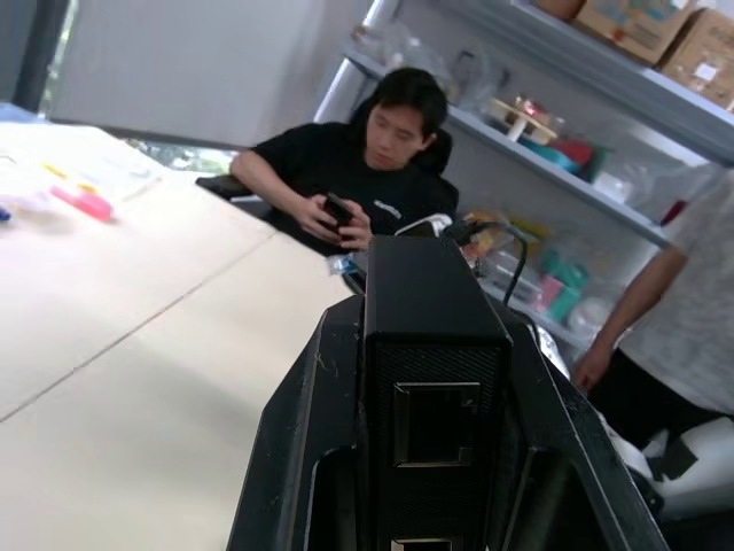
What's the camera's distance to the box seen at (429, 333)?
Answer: 6.4 centimeters
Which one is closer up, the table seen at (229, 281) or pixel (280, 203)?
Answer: the table seen at (229, 281)
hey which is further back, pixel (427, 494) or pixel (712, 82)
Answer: pixel (712, 82)
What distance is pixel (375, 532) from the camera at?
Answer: 7.1 centimeters
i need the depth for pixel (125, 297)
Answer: 41.3 centimeters
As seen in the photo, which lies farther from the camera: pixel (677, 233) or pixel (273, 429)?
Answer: pixel (677, 233)
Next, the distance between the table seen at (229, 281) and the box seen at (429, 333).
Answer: 50.7 centimeters
